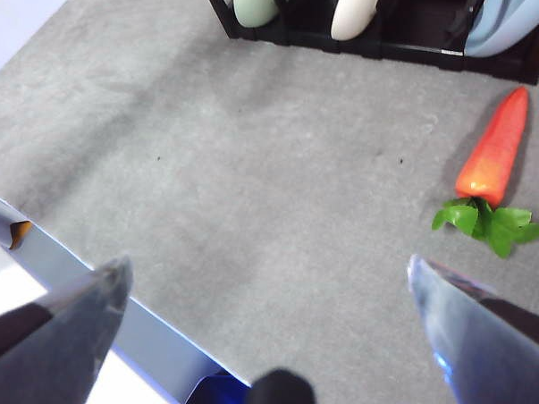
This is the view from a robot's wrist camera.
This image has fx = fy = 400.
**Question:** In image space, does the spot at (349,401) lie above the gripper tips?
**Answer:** No.

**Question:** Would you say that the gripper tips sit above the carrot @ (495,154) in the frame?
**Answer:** No.

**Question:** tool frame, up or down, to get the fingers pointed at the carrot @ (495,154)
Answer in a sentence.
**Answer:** In the gripper's frame, pointing straight at the carrot @ (495,154) requires the gripper to move down.

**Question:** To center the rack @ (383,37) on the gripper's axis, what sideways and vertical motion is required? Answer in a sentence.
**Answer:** Getting the TCP in line with the rack @ (383,37) takes 131 mm right and 65 mm up.

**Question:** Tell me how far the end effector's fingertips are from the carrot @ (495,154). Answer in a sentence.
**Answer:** The straight-line distance between the gripper tips and the carrot @ (495,154) is 297 mm.

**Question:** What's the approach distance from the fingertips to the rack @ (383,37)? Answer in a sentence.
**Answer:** Looking down the gripper's axis, the fingertips are behind the rack @ (383,37) by 396 mm.

